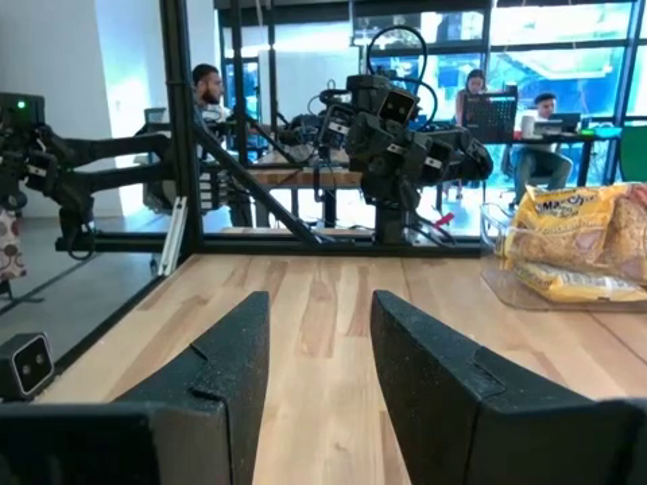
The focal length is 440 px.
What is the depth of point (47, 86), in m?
3.34
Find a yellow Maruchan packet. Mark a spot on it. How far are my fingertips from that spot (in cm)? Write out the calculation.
Where the fingertips would meet: at (330, 318), depth ≈ 10.9 cm
Yellow Maruchan packet: at (568, 287), depth ≈ 53.0 cm
Forward = object depth − fingertip depth = 53.0 − 10.9 = 42.1 cm
Right of the fingertips ≈ 33.1 cm
Down from the fingertips ≈ 3.6 cm
Straight-line distance = √(forward² + right² + down²) = √(42.1² + 33.1² + 3.6²) = 53.7 cm
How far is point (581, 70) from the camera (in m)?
3.27
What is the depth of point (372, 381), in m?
0.39
